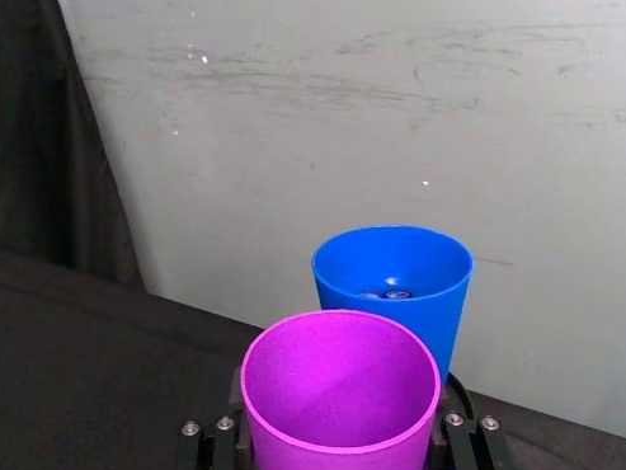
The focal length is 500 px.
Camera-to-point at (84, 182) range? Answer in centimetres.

82.4 cm

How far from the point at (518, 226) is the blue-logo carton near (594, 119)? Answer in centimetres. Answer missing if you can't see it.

missing

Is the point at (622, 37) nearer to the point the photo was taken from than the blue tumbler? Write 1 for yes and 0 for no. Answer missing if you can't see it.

0

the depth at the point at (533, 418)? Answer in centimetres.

34.4 cm

